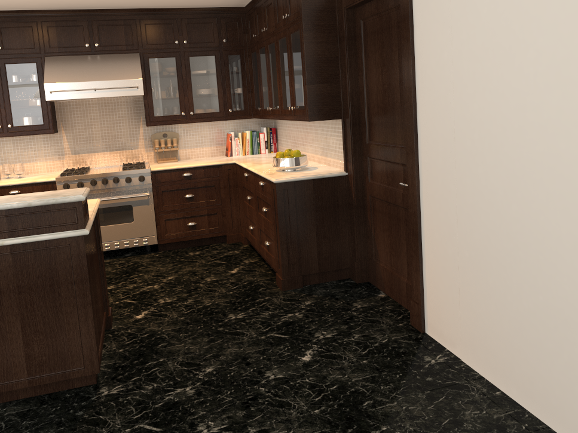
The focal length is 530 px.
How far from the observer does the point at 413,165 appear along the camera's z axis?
10.5 feet

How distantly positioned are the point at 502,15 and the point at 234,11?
4.02 metres

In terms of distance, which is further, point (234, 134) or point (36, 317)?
point (234, 134)

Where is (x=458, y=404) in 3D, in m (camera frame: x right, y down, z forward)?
(0.82, 0.90, 2.66)

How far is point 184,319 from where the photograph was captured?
3908 millimetres

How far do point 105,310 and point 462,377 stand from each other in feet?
7.78

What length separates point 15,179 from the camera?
5.35 m

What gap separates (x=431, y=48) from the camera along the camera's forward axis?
2871mm

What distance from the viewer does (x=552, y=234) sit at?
222 centimetres

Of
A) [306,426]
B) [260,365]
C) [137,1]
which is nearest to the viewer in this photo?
[306,426]

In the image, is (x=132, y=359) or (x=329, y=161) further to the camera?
(x=329, y=161)

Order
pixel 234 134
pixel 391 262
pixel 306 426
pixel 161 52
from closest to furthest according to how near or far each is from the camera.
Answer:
1. pixel 306 426
2. pixel 391 262
3. pixel 161 52
4. pixel 234 134

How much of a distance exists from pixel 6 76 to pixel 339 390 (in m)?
4.53

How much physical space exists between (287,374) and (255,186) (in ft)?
7.31

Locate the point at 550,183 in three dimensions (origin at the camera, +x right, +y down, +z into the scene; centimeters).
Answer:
(109, -14, 219)

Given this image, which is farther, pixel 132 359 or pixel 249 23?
pixel 249 23

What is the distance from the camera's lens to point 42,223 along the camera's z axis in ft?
9.13

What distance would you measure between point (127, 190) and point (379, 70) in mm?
3006

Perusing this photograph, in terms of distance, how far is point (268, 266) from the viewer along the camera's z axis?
497cm

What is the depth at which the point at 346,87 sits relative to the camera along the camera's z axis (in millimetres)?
4070

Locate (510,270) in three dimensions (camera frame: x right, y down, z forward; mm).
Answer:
(1046, 255, 2526)

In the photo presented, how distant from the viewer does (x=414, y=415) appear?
2.59 m

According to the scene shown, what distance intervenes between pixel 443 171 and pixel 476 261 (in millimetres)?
529
